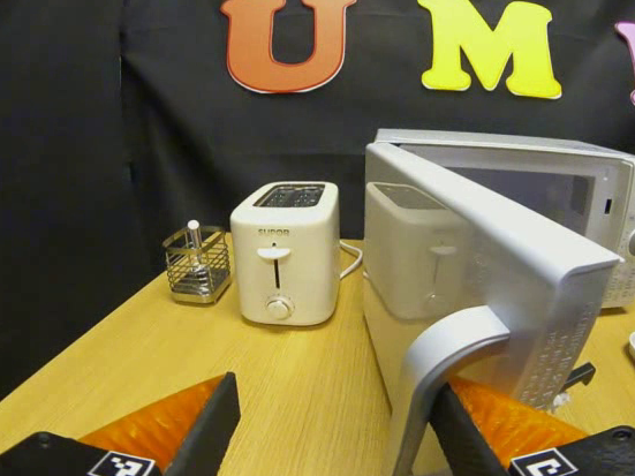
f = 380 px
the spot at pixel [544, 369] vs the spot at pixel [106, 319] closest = The spot at pixel [544, 369].
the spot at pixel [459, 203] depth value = 167 mm.
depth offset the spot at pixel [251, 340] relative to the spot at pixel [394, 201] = 145 mm.
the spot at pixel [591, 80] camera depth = 620 mm.
